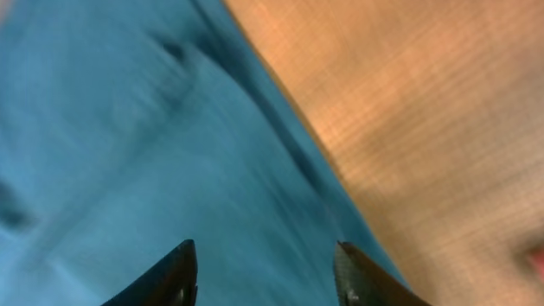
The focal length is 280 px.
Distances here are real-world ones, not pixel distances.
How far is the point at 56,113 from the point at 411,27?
0.24 meters

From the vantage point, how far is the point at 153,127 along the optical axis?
17.0cm

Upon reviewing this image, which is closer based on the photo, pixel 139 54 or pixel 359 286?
pixel 359 286

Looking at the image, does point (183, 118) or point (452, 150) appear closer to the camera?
point (452, 150)

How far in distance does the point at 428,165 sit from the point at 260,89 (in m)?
0.08

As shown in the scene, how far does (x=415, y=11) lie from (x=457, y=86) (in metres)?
0.03

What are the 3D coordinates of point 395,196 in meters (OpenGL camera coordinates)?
(0.053, -0.019, -0.119)

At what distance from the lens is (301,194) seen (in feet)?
0.44

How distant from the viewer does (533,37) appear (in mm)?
98

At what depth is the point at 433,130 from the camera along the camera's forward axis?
0.11 m

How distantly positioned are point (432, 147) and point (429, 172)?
1.0 centimetres

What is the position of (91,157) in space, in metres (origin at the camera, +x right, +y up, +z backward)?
(-0.127, -0.003, -0.196)

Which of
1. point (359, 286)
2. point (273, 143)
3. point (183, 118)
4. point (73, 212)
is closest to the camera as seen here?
point (359, 286)

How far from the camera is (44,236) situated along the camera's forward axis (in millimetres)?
225

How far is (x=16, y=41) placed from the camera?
8.73 inches

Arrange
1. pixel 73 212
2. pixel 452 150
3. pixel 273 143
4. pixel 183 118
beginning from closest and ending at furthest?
pixel 452 150 → pixel 273 143 → pixel 183 118 → pixel 73 212

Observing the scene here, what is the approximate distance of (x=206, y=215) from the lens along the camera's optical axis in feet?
0.52

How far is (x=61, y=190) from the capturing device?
0.21 metres

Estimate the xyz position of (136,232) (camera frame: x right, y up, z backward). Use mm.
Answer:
(-88, -52, -182)

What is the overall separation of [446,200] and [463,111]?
35 millimetres

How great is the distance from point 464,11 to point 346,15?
44 mm

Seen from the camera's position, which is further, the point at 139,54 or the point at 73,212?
the point at 73,212

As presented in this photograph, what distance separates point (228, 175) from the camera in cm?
15.1
